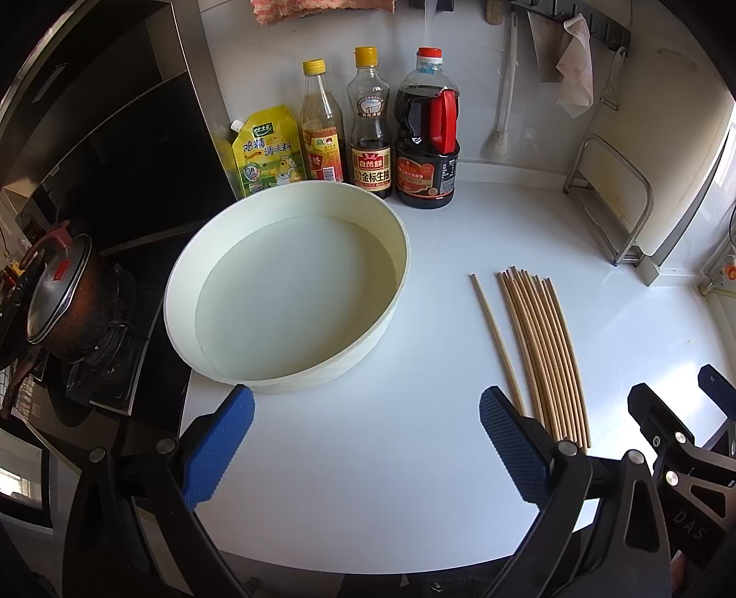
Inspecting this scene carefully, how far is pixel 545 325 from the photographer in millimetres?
302

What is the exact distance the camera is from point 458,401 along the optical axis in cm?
26.7

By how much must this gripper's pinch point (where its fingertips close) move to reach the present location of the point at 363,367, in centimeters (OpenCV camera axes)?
(-0.4, 2.8, 16.5)

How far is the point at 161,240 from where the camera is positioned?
0.462 metres

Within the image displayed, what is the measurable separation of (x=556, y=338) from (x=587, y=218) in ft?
1.084

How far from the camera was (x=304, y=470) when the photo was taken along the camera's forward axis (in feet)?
0.775

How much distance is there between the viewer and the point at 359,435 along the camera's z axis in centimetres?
25.4

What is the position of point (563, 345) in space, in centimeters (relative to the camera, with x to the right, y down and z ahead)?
(24.1, 4.6, 28.4)

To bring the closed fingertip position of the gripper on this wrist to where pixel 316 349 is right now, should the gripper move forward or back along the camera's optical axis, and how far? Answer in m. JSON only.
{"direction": "forward", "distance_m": 0.153}

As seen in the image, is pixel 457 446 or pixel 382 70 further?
pixel 382 70

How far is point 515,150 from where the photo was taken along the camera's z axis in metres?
0.421

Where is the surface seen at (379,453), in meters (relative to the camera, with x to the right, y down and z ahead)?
(0.011, 0.139, 0.244)

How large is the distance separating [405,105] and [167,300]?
386mm

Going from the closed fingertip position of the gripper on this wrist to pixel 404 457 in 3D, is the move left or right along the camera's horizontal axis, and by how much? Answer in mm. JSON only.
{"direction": "right", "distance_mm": 36}

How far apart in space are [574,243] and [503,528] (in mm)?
444

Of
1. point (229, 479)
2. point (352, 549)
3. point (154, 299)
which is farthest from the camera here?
point (154, 299)

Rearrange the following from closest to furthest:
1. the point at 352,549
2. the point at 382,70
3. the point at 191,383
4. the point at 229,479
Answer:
the point at 352,549 → the point at 229,479 → the point at 191,383 → the point at 382,70

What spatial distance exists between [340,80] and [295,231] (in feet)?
0.847

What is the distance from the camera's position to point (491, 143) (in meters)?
0.414

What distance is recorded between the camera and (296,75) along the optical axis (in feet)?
1.055

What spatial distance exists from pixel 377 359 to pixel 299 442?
4.74 inches

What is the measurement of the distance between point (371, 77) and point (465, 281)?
0.311 meters

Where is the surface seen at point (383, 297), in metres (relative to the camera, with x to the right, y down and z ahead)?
(0.018, -0.012, 0.314)

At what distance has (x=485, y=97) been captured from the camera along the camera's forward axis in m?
0.346

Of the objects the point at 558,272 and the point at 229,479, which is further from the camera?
the point at 558,272

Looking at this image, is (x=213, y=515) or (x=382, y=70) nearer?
(x=213, y=515)

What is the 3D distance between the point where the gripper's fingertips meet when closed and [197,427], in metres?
0.079
